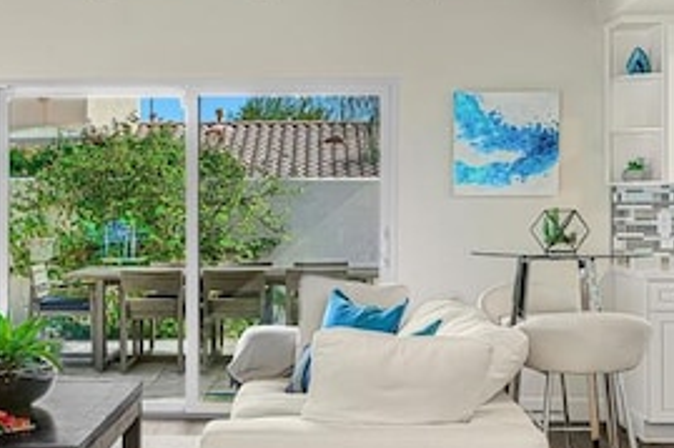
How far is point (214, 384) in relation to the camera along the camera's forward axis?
7.57m

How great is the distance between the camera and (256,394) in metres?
5.36

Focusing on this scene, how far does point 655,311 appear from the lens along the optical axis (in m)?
6.94

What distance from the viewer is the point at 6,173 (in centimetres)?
752

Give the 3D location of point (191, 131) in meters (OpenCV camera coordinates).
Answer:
(-0.84, -0.54, 7.53)

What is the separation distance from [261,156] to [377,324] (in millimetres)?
2184

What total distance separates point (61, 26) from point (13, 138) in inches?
28.7

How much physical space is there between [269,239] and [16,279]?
1.51 metres

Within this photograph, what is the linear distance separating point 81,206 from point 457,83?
2.29 meters

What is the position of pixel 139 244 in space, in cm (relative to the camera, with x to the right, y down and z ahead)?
(-116, 12, 756)

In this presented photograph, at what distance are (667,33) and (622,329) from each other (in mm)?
2966

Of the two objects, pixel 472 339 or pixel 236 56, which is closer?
pixel 472 339

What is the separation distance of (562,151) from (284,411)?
3.43m

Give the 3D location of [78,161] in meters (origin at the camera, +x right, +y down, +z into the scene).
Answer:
(-1.52, -0.37, 7.58)

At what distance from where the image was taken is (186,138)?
755 cm

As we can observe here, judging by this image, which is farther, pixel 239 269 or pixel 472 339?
pixel 239 269

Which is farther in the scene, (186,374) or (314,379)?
(186,374)

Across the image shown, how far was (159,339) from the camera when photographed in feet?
24.8

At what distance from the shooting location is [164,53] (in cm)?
748

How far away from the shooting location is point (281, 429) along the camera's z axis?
3.79 metres

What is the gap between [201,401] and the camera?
7578 millimetres
